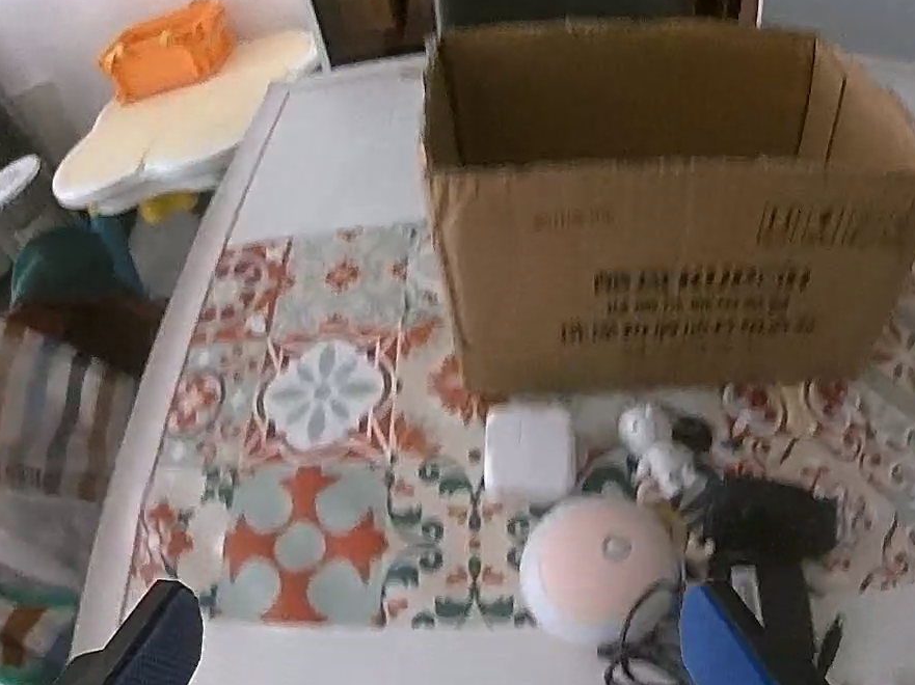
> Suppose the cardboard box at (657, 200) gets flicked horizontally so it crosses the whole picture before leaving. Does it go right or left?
left
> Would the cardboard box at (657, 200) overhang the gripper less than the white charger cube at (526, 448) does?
no
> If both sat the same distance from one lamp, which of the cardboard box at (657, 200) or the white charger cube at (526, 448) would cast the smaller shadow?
the white charger cube
